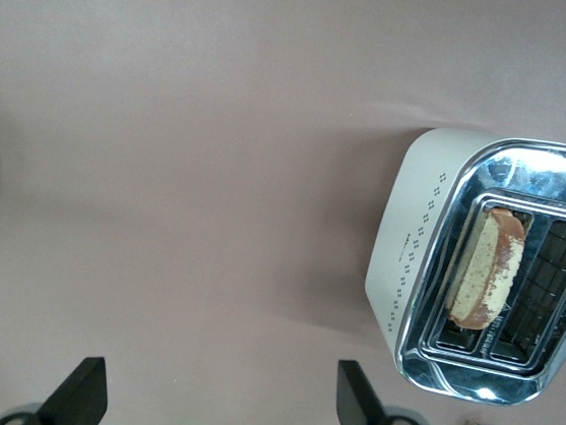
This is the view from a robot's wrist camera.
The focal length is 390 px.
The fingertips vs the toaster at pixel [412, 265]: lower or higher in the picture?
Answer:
In the picture, the fingertips appear lower than the toaster at pixel [412, 265].
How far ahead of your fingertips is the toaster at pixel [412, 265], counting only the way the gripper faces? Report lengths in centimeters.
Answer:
Estimated 21.2 cm.
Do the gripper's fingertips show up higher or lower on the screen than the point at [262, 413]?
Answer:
The gripper's fingertips are higher in the image.
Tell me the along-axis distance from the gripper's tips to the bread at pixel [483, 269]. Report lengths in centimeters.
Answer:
Something like 14.9 cm.
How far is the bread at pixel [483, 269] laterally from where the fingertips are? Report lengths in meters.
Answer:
It's 0.198 m right.
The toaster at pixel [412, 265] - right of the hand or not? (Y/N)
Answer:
Y
